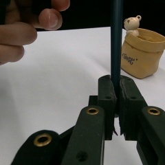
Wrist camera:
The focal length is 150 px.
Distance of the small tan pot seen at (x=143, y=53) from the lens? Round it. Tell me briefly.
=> Around 10 inches.
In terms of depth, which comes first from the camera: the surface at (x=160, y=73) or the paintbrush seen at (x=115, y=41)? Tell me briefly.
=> The paintbrush seen at (x=115, y=41) is closest.
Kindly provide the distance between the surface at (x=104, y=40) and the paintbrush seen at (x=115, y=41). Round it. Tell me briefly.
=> About 15 inches.
